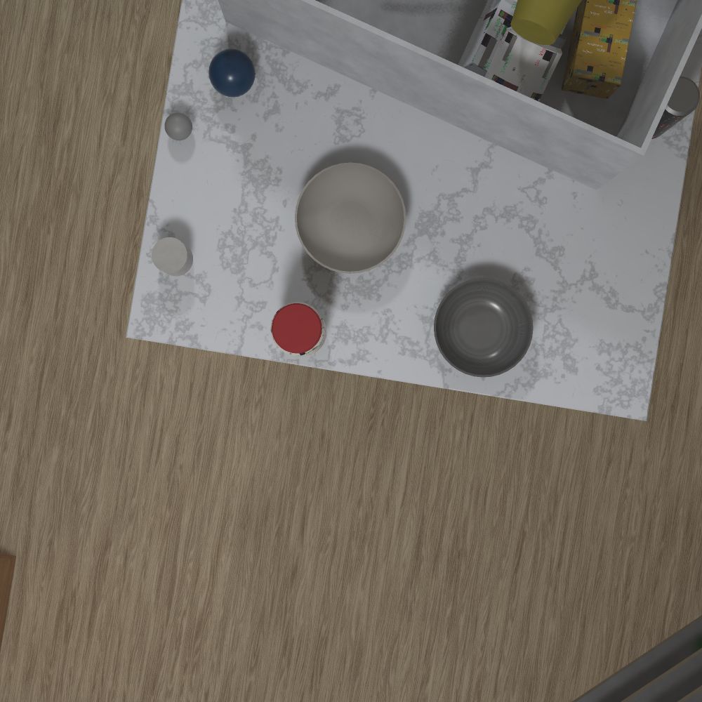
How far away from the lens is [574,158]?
1.259 metres

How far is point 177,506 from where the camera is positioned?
7.412 feet

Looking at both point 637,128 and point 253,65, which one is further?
point 253,65

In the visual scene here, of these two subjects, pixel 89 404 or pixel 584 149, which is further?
pixel 89 404

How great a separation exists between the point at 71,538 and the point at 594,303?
148.0 cm

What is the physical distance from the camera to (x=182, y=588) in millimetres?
2256

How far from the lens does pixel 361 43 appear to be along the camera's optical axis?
1195 millimetres

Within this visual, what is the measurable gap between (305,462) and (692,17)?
1399 mm

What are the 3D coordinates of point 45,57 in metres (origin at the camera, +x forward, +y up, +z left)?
(2.280, 0.727, 0.757)

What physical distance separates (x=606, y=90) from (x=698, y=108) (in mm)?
1104

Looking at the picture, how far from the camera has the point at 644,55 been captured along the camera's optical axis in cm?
135.5

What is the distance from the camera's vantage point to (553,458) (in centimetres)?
226.1

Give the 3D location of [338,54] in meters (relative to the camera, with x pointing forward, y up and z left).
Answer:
(1.276, 0.411, 0.017)

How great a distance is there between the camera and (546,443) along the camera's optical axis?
2262 millimetres

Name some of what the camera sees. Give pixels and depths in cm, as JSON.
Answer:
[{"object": "ball", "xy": [178, 126], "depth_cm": 131.7}]

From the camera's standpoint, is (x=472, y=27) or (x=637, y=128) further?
(x=472, y=27)

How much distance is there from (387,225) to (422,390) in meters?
0.972

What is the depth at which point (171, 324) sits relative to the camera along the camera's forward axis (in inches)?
53.19
